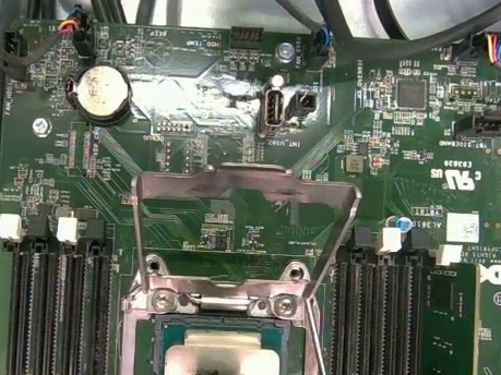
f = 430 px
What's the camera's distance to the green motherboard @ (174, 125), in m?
0.172 m.
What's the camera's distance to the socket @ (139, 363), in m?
0.166 m.
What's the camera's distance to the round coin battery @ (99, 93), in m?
0.166 m.
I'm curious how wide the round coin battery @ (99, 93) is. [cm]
2.5 cm.
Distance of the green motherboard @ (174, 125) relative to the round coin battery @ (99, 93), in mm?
31 mm.
